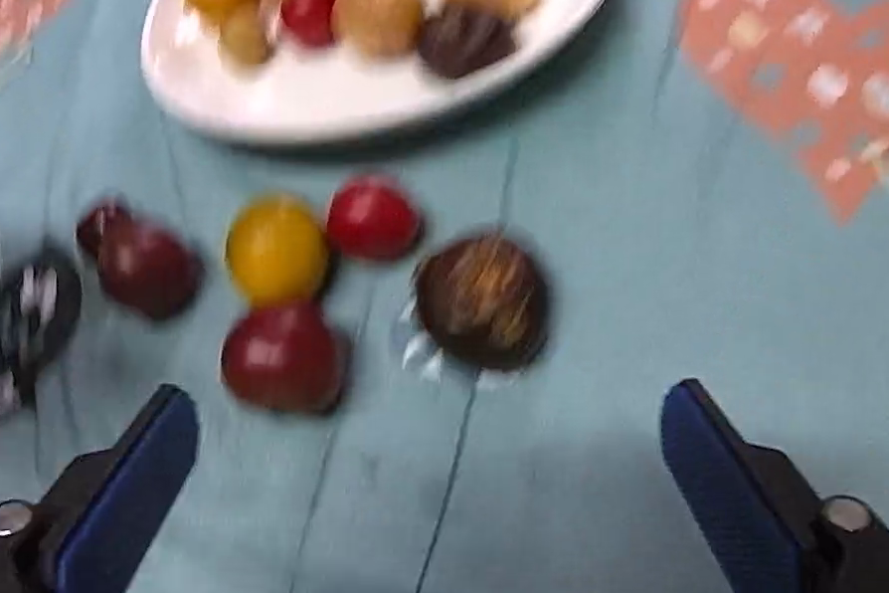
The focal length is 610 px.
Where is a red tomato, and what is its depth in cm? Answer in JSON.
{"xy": [375, 223], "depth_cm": 20.8}
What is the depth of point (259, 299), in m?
0.20
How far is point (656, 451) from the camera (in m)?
0.17
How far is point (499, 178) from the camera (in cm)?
22.9
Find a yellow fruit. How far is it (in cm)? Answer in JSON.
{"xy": [275, 255], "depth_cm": 20.0}
